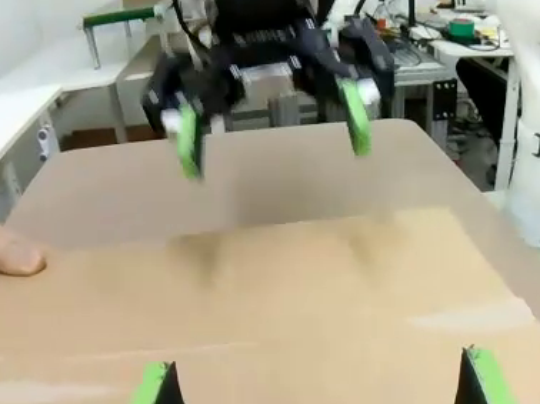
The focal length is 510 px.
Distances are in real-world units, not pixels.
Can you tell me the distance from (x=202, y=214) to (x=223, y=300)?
310 mm

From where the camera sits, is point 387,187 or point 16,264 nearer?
point 16,264

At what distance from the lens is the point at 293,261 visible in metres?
0.31

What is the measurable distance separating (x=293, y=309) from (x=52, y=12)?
9.982 feet

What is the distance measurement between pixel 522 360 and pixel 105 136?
343.4cm

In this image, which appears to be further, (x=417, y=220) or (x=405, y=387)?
(x=417, y=220)

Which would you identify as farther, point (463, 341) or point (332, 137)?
point (332, 137)

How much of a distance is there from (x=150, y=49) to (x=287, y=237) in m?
1.85

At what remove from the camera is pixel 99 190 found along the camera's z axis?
67.3 centimetres

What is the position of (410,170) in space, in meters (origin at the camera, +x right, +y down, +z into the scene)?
(0.180, -0.041, 0.643)

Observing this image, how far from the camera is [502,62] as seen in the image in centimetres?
193.4

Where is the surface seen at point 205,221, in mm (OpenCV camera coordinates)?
(-73, 22, 571)

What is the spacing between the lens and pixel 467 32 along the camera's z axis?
1.73 meters

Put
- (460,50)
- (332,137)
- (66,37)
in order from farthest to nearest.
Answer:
(66,37)
(460,50)
(332,137)

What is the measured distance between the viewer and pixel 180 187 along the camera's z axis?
65.6cm

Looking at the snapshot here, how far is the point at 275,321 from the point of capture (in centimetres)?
26.2

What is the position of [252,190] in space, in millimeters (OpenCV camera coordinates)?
(-22, -14, 627)

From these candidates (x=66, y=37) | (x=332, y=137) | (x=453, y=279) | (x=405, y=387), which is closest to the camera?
(x=405, y=387)

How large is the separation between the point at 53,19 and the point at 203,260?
9.747 ft

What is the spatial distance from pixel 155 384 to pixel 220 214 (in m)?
0.45

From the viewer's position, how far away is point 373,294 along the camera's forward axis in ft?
0.90

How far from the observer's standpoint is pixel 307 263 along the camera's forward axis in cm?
30.4

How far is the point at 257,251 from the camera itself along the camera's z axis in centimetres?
31.9
